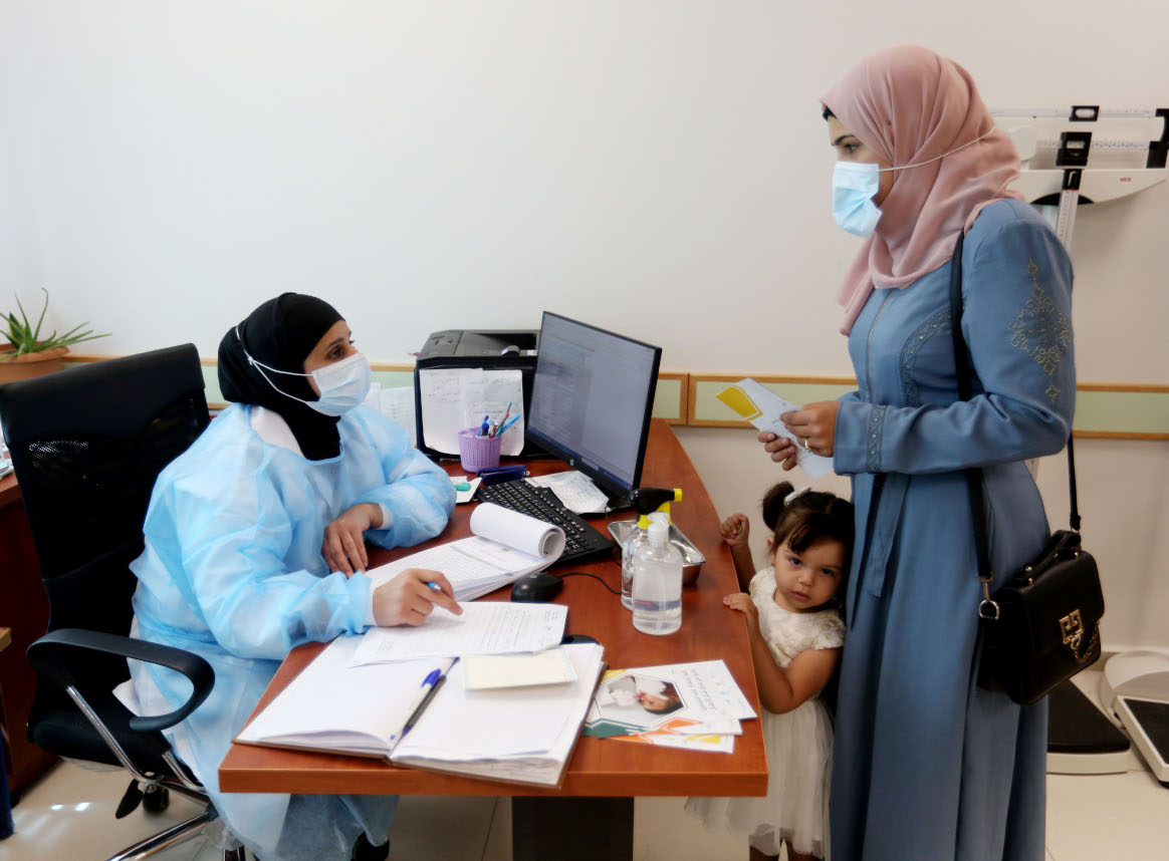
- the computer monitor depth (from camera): 1.84m.
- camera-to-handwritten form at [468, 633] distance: 1.35m.
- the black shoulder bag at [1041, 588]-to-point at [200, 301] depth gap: 1.18m.
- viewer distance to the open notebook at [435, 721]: 1.18m.
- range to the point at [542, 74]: 2.35m.
